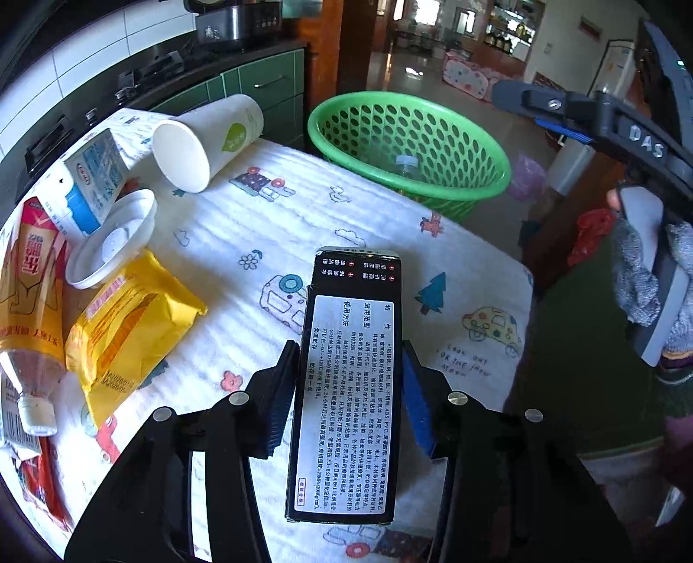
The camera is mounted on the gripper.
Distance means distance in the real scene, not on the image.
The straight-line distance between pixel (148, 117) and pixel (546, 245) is 136.1 cm.
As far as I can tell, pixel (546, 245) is 93.1 cm from the camera.
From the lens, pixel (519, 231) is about 132.8 cm away.
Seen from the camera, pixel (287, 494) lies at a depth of 7.6 cm.
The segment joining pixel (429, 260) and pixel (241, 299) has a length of 11.8 cm.
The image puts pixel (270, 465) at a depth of 10.0 cm.
